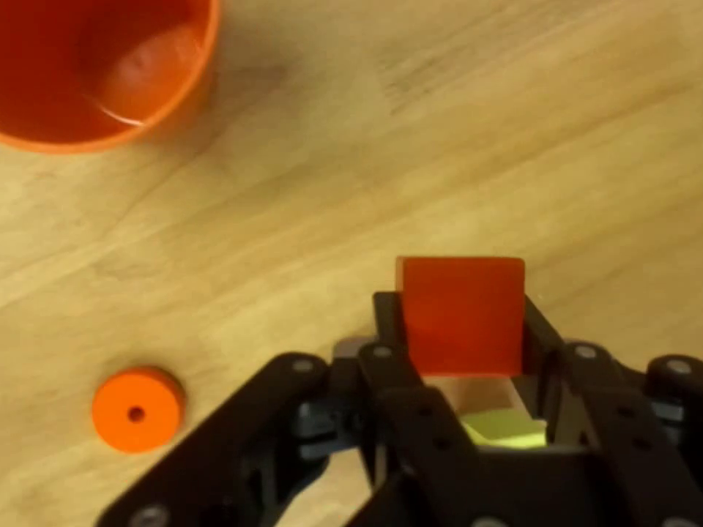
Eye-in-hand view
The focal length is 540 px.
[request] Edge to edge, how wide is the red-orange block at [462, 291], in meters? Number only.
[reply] 0.033
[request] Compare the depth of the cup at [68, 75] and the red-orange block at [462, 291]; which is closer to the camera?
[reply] red-orange block
